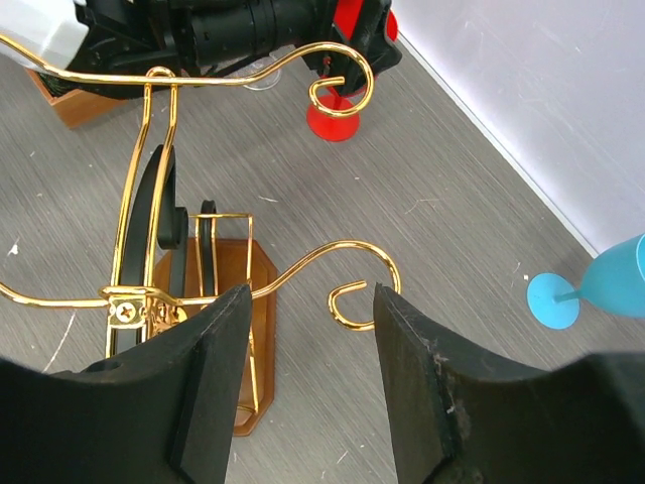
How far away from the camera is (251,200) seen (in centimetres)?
50.1

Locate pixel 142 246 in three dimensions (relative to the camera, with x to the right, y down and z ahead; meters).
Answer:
(-0.078, 0.000, 0.177)

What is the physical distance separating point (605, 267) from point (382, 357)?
388 millimetres

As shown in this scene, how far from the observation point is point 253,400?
1.358 feet

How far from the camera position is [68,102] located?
1.505ft

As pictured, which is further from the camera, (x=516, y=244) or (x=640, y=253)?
(x=516, y=244)

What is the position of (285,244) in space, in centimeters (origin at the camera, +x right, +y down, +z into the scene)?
(-3.9, -0.3, 49.0)

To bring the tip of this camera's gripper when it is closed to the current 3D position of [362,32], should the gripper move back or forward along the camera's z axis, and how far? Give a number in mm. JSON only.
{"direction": "forward", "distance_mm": 168}

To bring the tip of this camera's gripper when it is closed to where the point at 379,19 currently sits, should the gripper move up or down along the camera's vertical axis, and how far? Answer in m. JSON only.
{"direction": "up", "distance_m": 0.194}

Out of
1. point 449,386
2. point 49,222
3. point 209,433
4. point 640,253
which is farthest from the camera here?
point 49,222

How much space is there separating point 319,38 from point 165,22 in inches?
5.00

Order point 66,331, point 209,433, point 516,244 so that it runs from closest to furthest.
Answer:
1. point 209,433
2. point 66,331
3. point 516,244

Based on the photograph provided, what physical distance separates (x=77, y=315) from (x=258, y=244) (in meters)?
0.214

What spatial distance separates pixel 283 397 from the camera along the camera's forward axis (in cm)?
43.7

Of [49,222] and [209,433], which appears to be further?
[49,222]

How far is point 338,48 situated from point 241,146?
0.775 ft

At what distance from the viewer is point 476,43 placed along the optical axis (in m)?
0.547

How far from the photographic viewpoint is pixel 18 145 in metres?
0.478

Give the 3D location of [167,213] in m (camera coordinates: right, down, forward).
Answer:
(-0.084, -0.019, 0.223)

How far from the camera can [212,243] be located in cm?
39.3

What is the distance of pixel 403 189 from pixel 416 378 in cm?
47.4

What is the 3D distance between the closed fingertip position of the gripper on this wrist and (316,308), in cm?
32.8

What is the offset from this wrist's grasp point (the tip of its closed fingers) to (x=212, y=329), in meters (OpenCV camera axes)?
(-0.024, 0.003, -0.050)

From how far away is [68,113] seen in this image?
0.472 m

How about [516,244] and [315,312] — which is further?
[516,244]

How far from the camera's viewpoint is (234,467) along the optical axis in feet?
1.342

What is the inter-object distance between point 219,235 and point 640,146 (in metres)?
0.503
